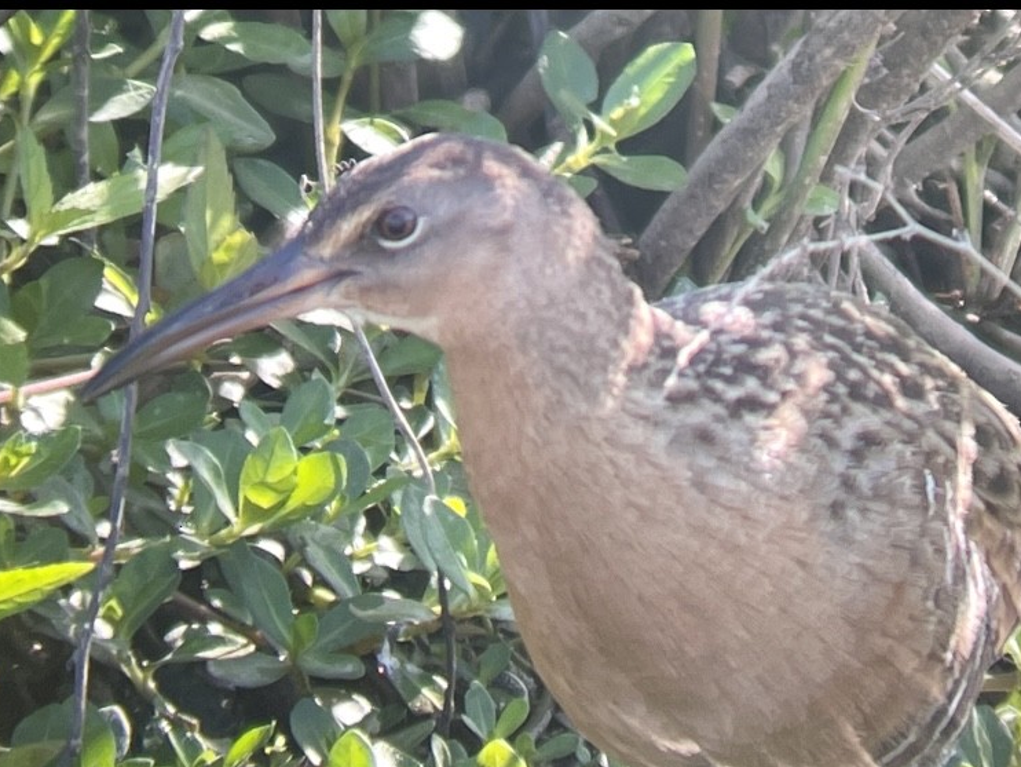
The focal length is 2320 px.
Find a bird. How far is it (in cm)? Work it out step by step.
Location: (684, 479)
Edges: (315, 214), (974, 697)
Apparent span = √((974 − 315)² + (697 − 214)²) = 817 px
Physical span ≈ 14.9 cm
Distance from the camera = focal length × physical span ÷ apparent span = 2320 × 14.9 ÷ 817 = 42.3 cm
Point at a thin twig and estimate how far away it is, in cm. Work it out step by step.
Location: (377, 382)
Edges: (314, 15), (449, 722)
Apparent span = √((449 − 314)² + (722 − 15)²) = 720 px
Physical span ≈ 15.8 cm
Distance from the camera = focal length × physical span ÷ apparent span = 2320 × 15.8 ÷ 720 = 50.9 cm
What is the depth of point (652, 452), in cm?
40.8
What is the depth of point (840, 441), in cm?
44.1
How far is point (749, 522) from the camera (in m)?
0.415
